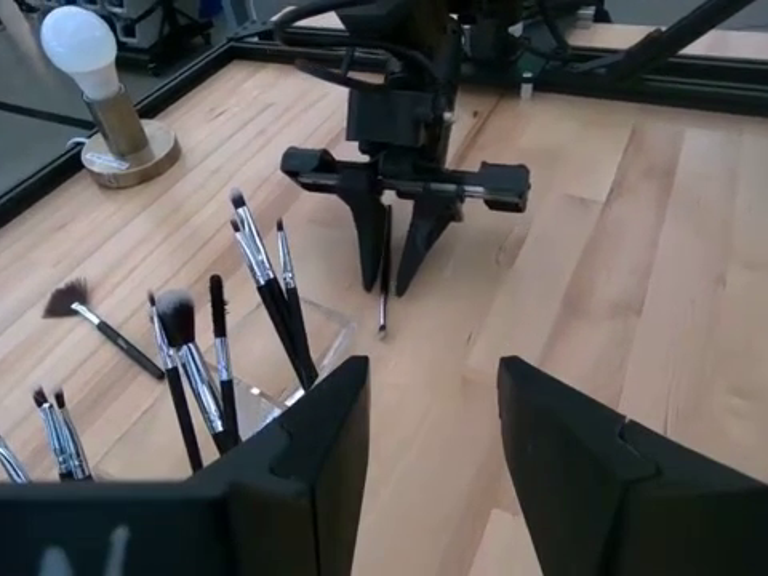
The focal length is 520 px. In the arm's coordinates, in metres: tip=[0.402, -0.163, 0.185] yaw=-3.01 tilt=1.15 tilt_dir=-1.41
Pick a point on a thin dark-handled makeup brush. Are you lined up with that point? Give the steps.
Thin dark-handled makeup brush: pixel (69, 298)
Going straight down, the gripper lands: below the picture
Error right in the picture ≈ -0.287 m
Error up in the picture ≈ 0.235 m
Picture right, in the arm's axes = (cos(yaw), sin(yaw)) = (cos(-3.01), sin(-3.01)) = (-0.991, -0.131)
Picture up, in the arm's axes = (-sin(yaw), cos(yaw)) = (0.131, -0.991)
Move = error right * picture right + error up * picture up = -0.287 * (-0.991, -0.131) + 0.235 * (0.131, -0.991) = (0.315, -0.195) m
Goal = tip + move = (0.402, -0.163) + (0.315, -0.195) = (0.717, -0.358) m
Distance to move = sqrt(0.315^2 + (-0.195)^2) = 0.370 m
Lined up (within 0.02 m)? 0.370 >= 0.02, so no
